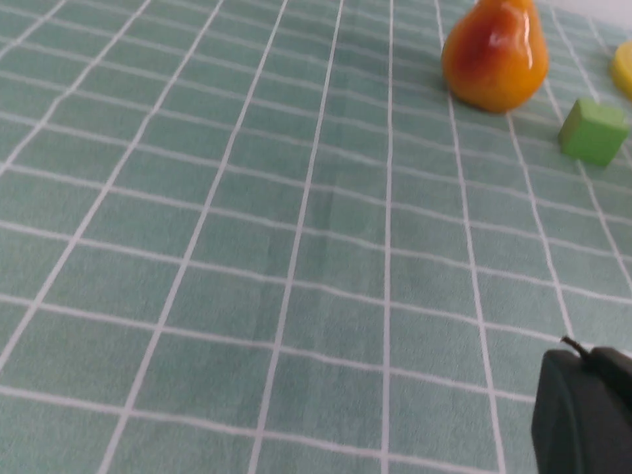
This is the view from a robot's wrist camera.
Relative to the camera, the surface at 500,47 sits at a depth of 0.410 meters.
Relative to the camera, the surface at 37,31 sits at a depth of 0.407 meters.
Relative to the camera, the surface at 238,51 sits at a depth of 0.449 meters.
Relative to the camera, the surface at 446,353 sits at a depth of 0.275 meters.
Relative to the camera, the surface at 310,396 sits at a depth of 0.242 meters.
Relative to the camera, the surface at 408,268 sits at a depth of 0.313 meters.
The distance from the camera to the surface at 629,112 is 0.537 meters.
